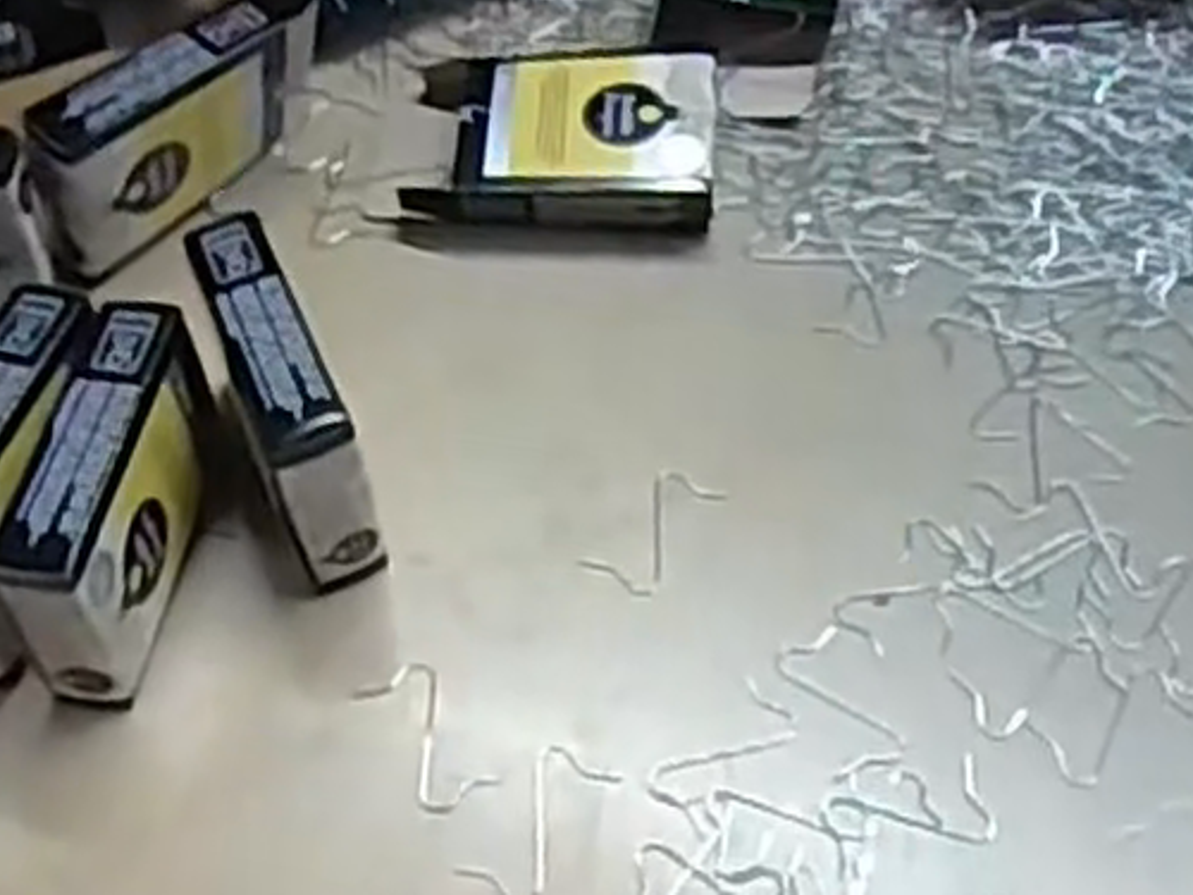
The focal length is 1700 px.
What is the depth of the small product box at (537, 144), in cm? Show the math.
Edges: (397, 191), (713, 205)
Physical size: about 9.0 cm
Size in pixels = sqrt((713 - 397)^2 + (205 - 191)^2) = 316 px
Depth = focal length * physical size / size in pixels = 1700 * 9.0 / 316 = 48.4 cm
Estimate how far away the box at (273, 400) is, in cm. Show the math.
Edges: (208, 221), (362, 579)
Physical size: about 9.1 cm
Size in pixels = sqrt((362 - 208)^2 + (579 - 221)^2) = 390 px
Depth = focal length * physical size / size in pixels = 1700 * 9.1 / 390 = 39.7 cm
